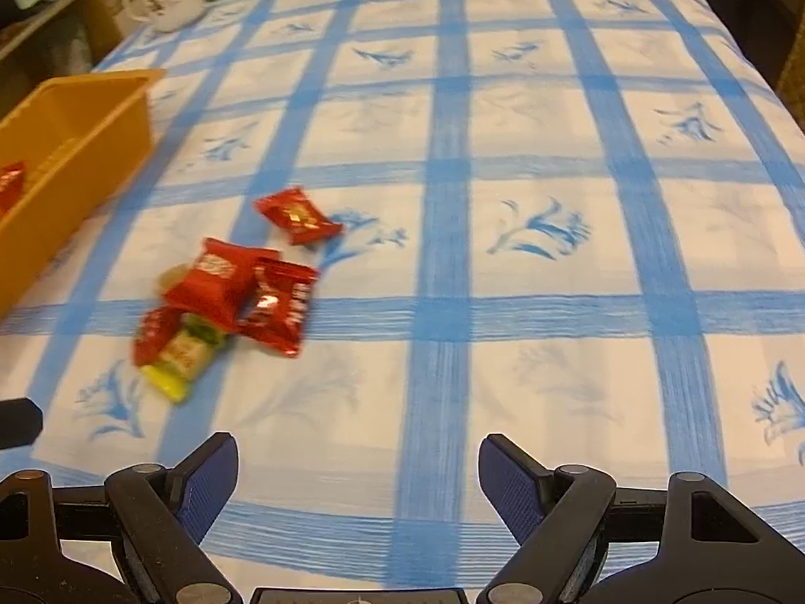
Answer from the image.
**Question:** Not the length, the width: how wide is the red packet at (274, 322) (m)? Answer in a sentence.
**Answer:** Measured across, the red packet at (274, 322) comes to 0.027 metres.

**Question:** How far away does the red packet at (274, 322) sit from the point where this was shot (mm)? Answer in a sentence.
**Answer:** Looking through the camera, the red packet at (274, 322) is about 260 millimetres away.

